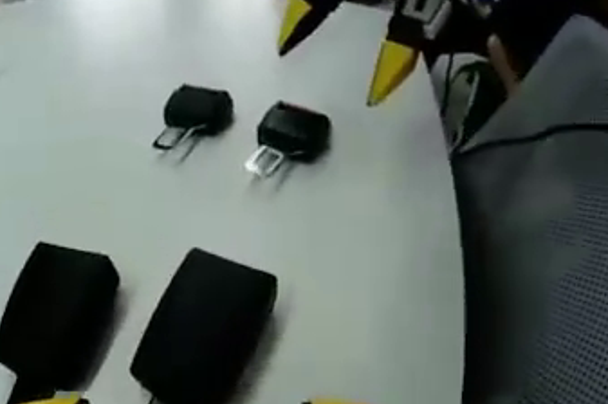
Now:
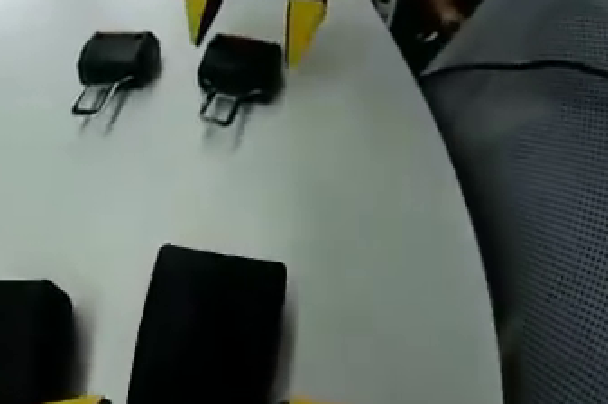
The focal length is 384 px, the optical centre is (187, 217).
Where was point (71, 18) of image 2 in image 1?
[166, 65]
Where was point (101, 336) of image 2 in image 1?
[130, 315]
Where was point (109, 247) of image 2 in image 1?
[157, 250]
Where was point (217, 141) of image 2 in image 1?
[260, 188]
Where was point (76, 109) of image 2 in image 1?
[156, 143]
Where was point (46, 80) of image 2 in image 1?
[136, 112]
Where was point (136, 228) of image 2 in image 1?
[181, 240]
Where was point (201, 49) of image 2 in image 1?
[268, 110]
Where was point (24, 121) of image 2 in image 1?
[113, 144]
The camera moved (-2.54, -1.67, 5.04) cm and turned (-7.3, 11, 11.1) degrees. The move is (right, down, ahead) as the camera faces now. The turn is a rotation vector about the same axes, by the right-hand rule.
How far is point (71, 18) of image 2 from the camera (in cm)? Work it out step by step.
Same point in image 1: (166, 65)
Lens distortion: too large to triangulate
Estimated depth ≈ 33.3 cm
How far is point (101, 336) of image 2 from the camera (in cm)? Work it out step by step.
Same point in image 1: (130, 315)
Lens distortion: too large to triangulate
Estimated depth ≈ 16.2 cm
